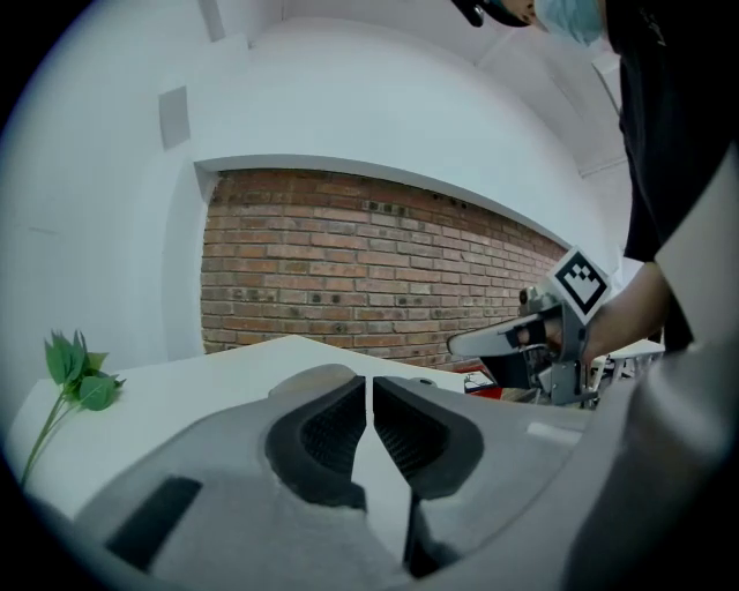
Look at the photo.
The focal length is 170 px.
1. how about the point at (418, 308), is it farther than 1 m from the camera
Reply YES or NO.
NO
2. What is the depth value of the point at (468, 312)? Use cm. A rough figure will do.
approximately 86 cm
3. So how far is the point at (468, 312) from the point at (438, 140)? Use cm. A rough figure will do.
approximately 88 cm
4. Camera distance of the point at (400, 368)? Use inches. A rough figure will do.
approximately 17 in
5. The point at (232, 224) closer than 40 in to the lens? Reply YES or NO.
YES
